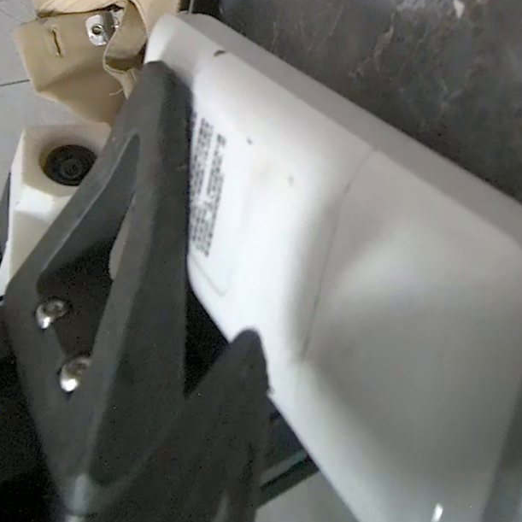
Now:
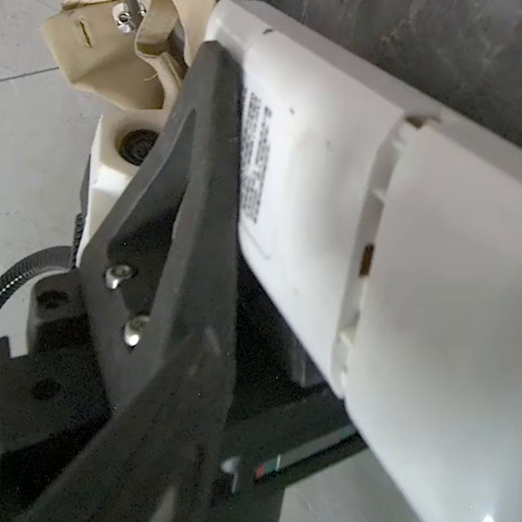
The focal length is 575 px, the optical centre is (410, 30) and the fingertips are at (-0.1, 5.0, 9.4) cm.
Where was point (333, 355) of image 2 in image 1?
[287, 386]
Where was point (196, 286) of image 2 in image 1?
[142, 325]
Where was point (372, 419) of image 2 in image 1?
[323, 442]
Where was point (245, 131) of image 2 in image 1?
[195, 159]
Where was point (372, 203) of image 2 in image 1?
[333, 239]
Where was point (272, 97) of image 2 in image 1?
[227, 125]
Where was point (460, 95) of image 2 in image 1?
[420, 133]
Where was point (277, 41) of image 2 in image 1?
[230, 64]
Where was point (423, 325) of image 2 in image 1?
[379, 349]
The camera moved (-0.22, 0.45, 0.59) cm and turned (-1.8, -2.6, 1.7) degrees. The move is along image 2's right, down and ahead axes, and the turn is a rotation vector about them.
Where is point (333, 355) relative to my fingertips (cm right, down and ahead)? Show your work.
In image 1: (287, 386)
Lens distortion: small
Without the rotation = (287, 386) rotated by (1.8, 2.6, -1.7) degrees = (326, 362)
Parallax in x = 326 − 333 = -7 px, too small to triangulate
Depth by eye ≈ 10.5 cm
Right of the camera ≈ -1.4 cm
Down from the camera ≈ 5.6 cm
From the fingertips = (right, down, depth) − fingertips = (-1.4, 5.6, 10.5) − (-0.1, 5.0, 9.4) = (-1.3, 0.6, 1.1) cm
Is that point where the fingertips would close? maybe
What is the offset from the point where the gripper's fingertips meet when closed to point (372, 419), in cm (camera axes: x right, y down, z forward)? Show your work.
In image 1: (323, 442)
Lens distortion: small
Without the rotation = (323, 442) rotated by (1.8, 2.6, -1.7) degrees = (363, 415)
Parallax in x = 363 − 372 = -9 px, too small to triangulate
Depth by eye ≈ 9.6 cm
Right of the camera ≈ -0.6 cm
Down from the camera ≈ 6.1 cm
From the fingertips = (right, down, depth) − fingertips = (-0.6, 6.1, 9.6) − (-0.1, 5.0, 9.4) = (-0.5, 1.1, 0.2) cm
Is that point where the fingertips would close? maybe
